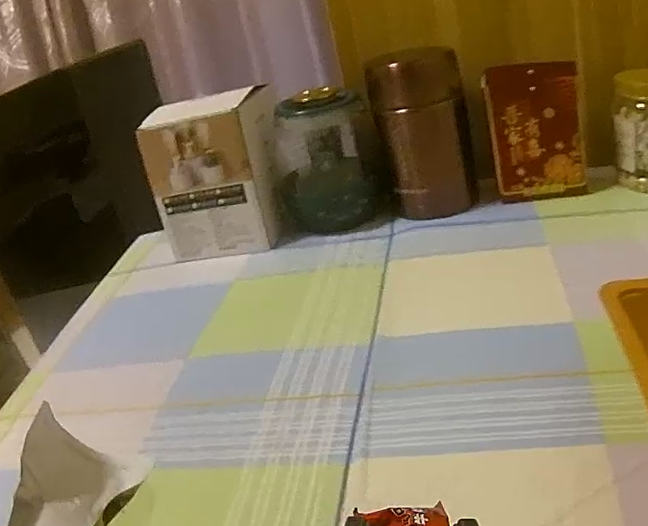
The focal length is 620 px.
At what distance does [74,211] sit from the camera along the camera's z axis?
1.001m

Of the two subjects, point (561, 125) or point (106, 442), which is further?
point (561, 125)

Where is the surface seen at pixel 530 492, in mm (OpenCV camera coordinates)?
(122, 135, 340)

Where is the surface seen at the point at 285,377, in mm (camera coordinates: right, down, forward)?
(-32, 95, 516)

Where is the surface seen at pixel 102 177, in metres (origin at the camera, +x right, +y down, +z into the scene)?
(-0.355, -0.146, 0.960)

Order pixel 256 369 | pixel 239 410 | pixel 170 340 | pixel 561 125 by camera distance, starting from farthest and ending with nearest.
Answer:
1. pixel 561 125
2. pixel 170 340
3. pixel 256 369
4. pixel 239 410

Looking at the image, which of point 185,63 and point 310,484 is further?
point 185,63

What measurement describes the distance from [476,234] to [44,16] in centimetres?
150.8

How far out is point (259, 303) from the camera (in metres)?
0.645

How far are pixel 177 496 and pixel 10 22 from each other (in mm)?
1721

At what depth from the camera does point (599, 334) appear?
0.462 metres

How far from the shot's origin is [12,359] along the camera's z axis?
3.472 feet

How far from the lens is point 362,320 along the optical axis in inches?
22.47

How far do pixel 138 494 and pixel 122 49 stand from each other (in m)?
0.877

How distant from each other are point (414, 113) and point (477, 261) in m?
0.191

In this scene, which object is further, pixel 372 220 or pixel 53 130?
pixel 53 130

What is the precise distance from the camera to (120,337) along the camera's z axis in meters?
0.655

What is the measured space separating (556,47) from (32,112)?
0.781 m

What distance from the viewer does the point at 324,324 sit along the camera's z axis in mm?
578

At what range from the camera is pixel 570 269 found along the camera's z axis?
1.840 feet

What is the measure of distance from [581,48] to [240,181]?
0.446 meters

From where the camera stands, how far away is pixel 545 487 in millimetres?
340

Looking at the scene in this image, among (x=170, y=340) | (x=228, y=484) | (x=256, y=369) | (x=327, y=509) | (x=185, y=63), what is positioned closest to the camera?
(x=327, y=509)
